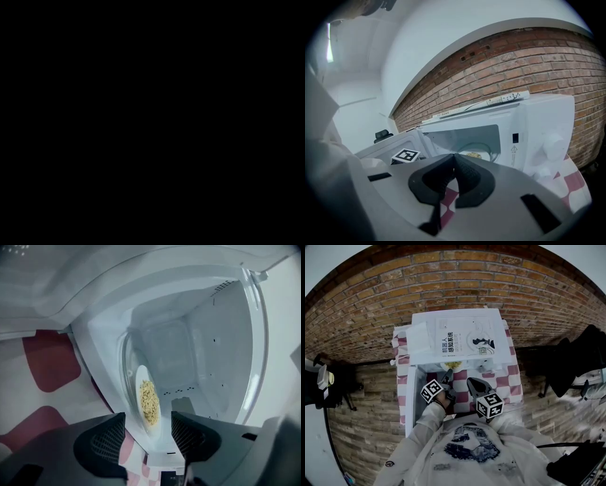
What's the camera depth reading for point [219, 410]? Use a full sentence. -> In this image, the depth of point [219, 410] is roughly 185 millimeters.
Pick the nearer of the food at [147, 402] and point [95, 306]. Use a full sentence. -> Comparing the food at [147, 402] and point [95, 306], the smaller distance from the camera belongs to point [95, 306].
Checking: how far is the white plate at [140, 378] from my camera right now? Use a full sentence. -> Measured from the camera, the white plate at [140, 378] is 154 millimeters away.
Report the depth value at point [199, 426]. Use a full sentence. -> The depth of point [199, 426] is 50 millimeters.
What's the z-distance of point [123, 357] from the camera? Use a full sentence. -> The picture puts point [123, 357] at a depth of 142 millimeters.
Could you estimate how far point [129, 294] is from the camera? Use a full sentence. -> The camera sees point [129, 294] at a depth of 67 millimeters.
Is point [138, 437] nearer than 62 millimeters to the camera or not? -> no
